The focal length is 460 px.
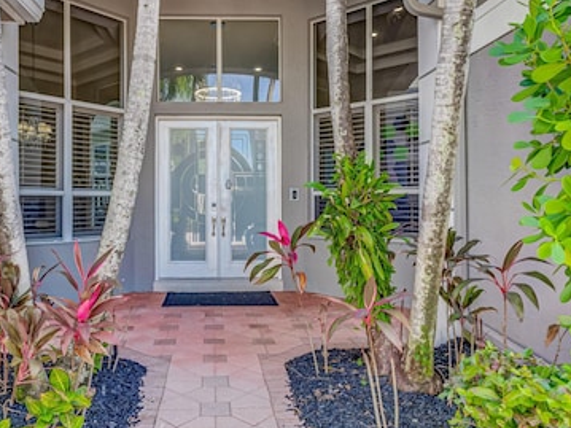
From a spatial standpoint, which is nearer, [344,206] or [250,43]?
[344,206]

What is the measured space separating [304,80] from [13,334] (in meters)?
4.74

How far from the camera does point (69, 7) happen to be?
16.1ft

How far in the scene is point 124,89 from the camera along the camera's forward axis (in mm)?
5481

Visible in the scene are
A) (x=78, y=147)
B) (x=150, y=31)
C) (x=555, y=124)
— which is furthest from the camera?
(x=78, y=147)

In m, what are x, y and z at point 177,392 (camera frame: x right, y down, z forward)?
(-0.70, 1.13, 2.92)

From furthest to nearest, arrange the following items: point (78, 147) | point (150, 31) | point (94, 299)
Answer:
point (78, 147) → point (150, 31) → point (94, 299)

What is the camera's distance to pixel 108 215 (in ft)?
9.08

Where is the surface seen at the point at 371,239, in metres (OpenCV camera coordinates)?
(0.52, 0.15, 2.98)

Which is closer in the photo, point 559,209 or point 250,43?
point 559,209

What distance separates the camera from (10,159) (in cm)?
231

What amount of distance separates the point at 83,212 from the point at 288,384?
3305 millimetres

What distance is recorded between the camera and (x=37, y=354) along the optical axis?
79.8 inches

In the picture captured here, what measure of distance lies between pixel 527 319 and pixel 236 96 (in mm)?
4118

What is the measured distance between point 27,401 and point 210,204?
13.6 feet

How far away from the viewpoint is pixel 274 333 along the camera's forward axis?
422 cm

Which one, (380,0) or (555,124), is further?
(380,0)

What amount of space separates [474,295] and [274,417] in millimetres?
1420

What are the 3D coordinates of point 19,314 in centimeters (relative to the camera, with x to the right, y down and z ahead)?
(-129, 49, 211)

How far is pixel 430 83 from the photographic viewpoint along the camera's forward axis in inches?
168

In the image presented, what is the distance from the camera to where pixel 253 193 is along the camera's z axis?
6.02 m

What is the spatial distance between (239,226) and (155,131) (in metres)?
1.65

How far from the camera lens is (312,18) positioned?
5.83 metres
